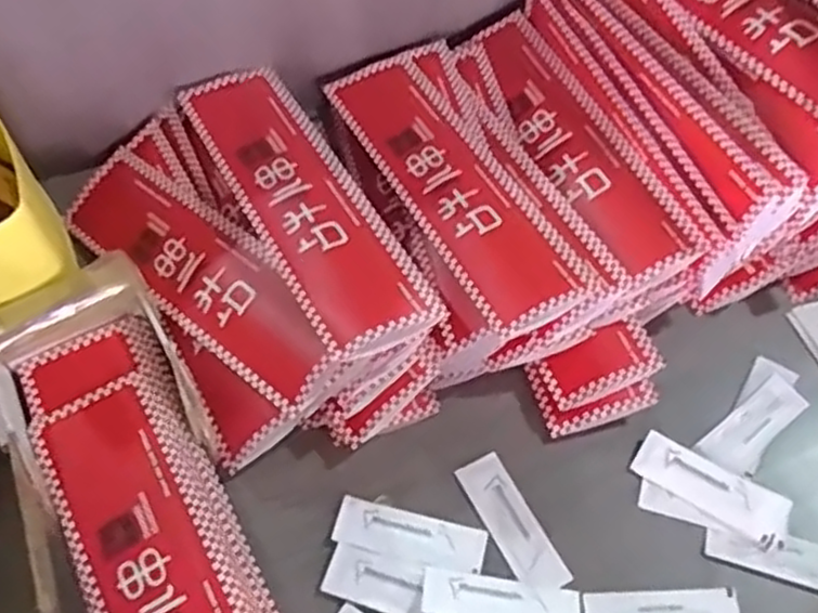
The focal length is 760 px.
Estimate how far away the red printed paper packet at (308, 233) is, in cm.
50.9
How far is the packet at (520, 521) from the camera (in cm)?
47.3
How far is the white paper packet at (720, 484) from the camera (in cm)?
48.4
